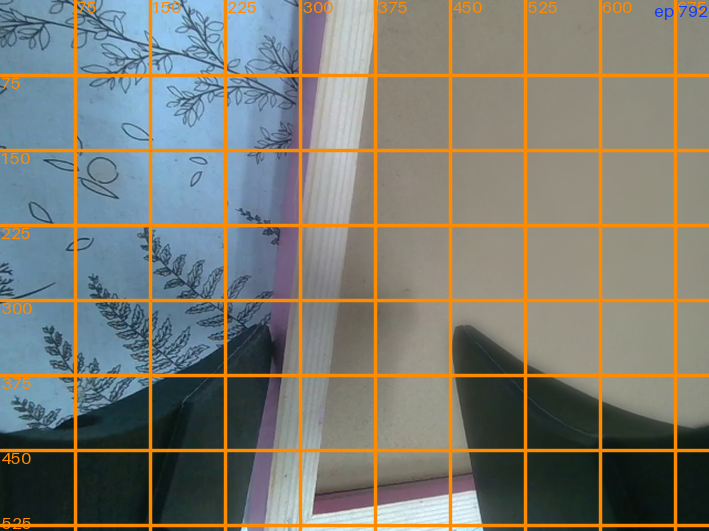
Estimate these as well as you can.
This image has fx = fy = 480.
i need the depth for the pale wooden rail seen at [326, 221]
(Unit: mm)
144 mm.

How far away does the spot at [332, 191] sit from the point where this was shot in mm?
144 mm.

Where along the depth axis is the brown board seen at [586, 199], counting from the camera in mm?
203 mm.

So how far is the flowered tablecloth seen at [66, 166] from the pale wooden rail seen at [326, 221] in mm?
72 mm.

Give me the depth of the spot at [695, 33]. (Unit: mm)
219 mm.

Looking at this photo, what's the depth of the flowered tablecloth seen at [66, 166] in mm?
131 mm.

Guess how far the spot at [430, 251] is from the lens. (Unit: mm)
176 mm.

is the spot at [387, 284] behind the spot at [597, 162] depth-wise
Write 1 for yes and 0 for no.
0

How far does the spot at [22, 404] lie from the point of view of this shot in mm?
133 mm.

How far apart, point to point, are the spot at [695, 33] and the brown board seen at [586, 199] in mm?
103 mm.

